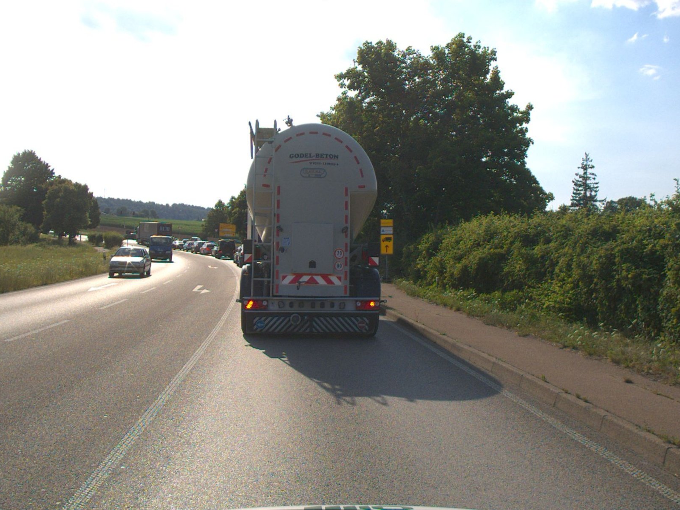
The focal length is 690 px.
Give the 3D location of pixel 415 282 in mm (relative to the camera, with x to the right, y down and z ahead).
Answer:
(2572, 908, 23587)

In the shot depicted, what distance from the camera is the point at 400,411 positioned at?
672cm

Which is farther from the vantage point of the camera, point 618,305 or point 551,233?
point 551,233

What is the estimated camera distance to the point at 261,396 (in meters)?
7.29

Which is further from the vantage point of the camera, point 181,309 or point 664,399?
point 181,309

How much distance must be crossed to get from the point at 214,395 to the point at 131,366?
2168 mm

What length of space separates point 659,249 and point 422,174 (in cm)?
2180

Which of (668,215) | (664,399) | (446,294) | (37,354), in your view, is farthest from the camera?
(446,294)

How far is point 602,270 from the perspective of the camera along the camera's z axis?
12092 millimetres

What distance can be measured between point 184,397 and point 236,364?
6.83ft

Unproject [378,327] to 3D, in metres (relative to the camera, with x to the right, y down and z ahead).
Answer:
(0.81, 1.44, 14.35)

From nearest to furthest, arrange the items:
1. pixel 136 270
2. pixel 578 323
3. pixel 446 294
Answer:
pixel 578 323 < pixel 446 294 < pixel 136 270

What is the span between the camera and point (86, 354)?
387 inches

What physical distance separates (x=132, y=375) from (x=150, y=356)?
1.51m

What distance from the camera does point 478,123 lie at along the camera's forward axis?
1400 inches

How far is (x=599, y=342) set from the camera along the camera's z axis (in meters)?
9.85

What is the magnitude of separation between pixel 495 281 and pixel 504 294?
1.65 metres

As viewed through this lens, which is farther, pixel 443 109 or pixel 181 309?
pixel 443 109

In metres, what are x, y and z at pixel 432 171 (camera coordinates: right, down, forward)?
(4.31, -3.72, 32.09)

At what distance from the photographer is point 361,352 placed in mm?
11078

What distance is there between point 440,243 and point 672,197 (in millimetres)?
14021

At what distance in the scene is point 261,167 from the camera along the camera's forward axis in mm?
12323

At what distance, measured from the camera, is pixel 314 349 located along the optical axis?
10.8 metres
